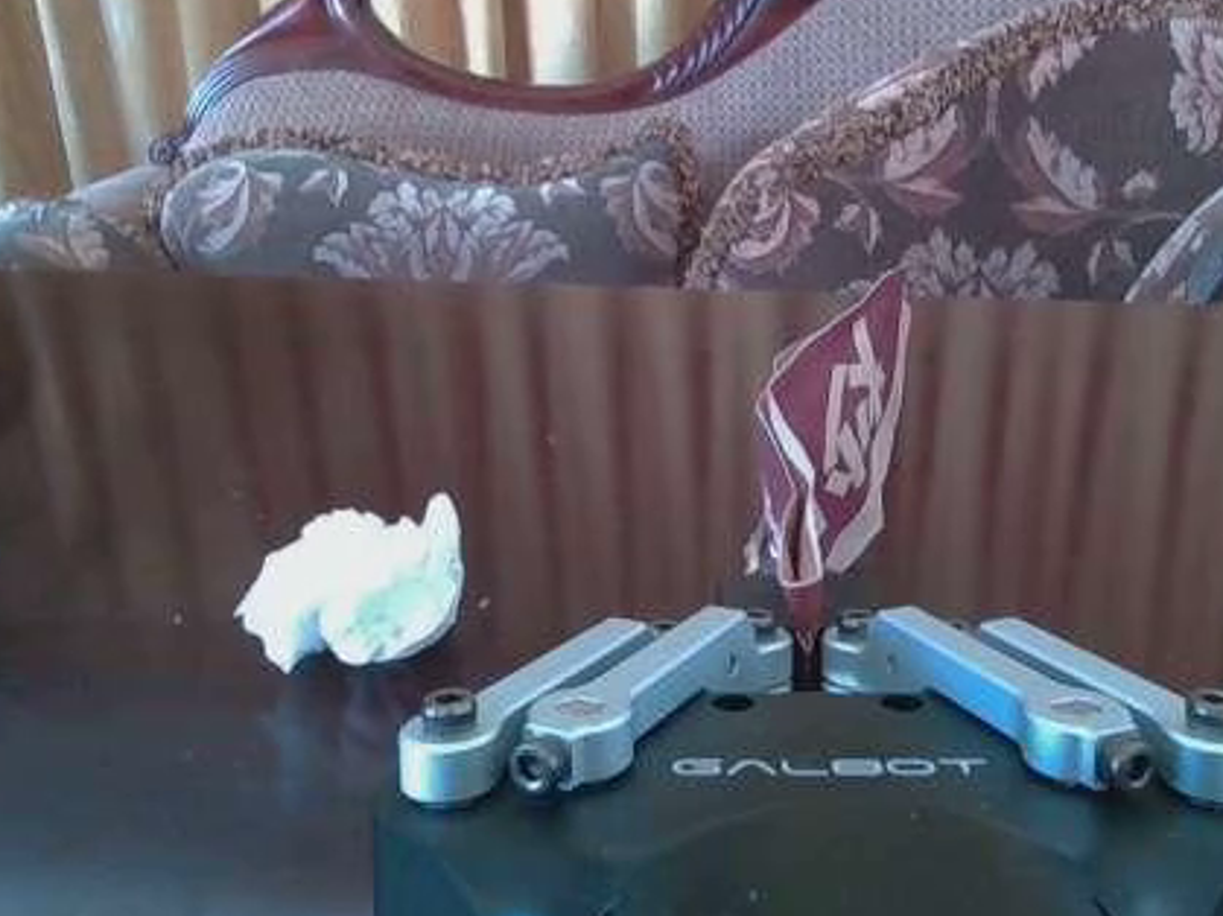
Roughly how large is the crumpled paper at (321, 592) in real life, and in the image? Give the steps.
True span ≈ 4.7 cm
Edges: (239, 605), (461, 571)
Span in pixels = √((461 - 239)² + (605 - 571)²) = 225 px
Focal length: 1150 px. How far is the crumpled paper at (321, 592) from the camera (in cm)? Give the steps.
Distance from the camera = focal length · true span / span in pixels = 1150 · 4.7 / 225 = 24.0 cm
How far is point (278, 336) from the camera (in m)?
0.445
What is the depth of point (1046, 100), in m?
1.321
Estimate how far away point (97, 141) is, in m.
2.301
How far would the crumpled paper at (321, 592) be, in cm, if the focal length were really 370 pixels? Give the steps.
Distance from the camera = focal length · true span / span in pixels = 370 · 4.7 / 225 = 7.7 cm
